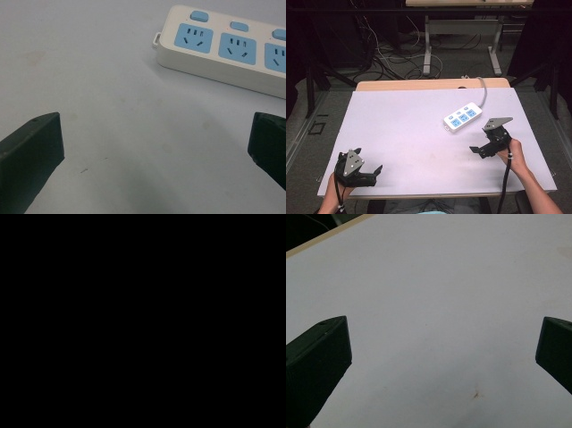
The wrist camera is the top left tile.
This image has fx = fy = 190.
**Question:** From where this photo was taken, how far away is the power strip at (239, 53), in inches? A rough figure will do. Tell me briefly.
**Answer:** The range from the camera to the power strip at (239, 53) is 7 in.

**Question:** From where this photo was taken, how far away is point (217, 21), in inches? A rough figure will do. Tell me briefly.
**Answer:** The range from the camera to point (217, 21) is 8 in.

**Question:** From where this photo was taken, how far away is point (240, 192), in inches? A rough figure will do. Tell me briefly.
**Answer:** The range from the camera to point (240, 192) is 6 in.

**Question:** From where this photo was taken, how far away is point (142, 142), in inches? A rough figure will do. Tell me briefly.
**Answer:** The range from the camera to point (142, 142) is 7 in.

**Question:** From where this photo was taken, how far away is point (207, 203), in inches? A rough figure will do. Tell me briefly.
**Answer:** The range from the camera to point (207, 203) is 6 in.

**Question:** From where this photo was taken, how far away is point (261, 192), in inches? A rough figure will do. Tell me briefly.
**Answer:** The range from the camera to point (261, 192) is 6 in.

